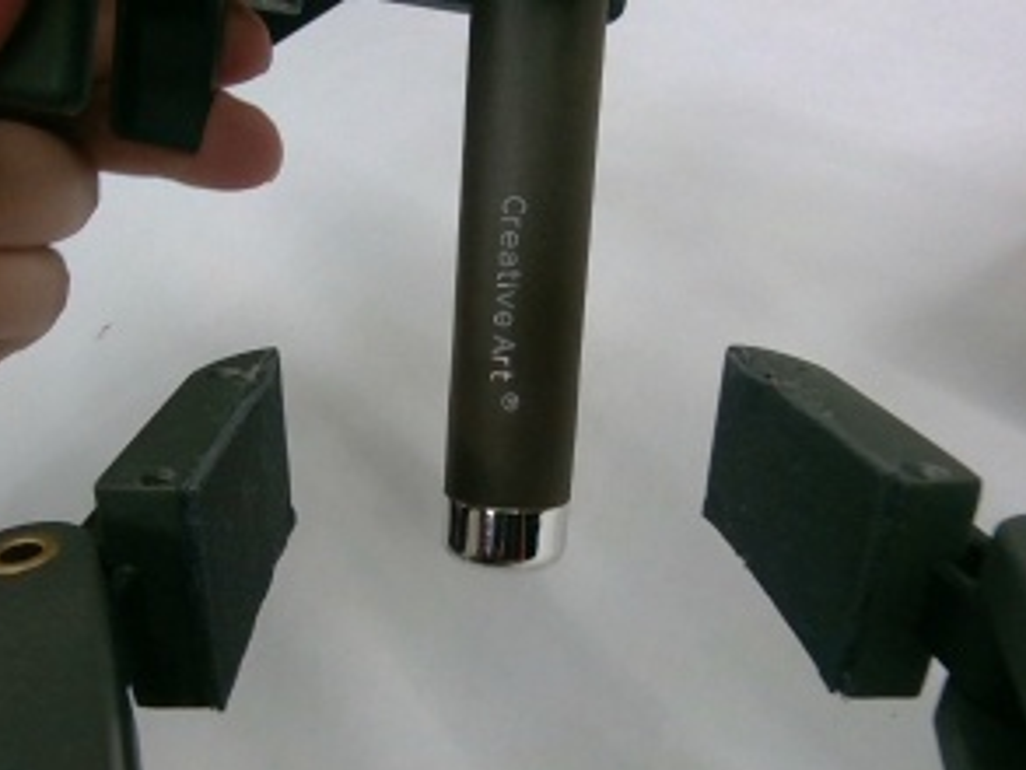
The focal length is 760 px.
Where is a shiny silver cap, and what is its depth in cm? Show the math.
Position in the image: (505, 533)
Opposite edges: (451, 531), (563, 539)
Span in pixels = sqrt((563 - 451)**2 + (539 - 531)**2) = 112 px
Actual span ~ 1.6 cm
Distance from the camera = focal length * actual span / span in pixels = 760 * 1.6 / 112 = 10.9 cm
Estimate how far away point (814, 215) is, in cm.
23.6
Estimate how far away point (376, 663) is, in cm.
18.6
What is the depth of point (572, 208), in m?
0.102
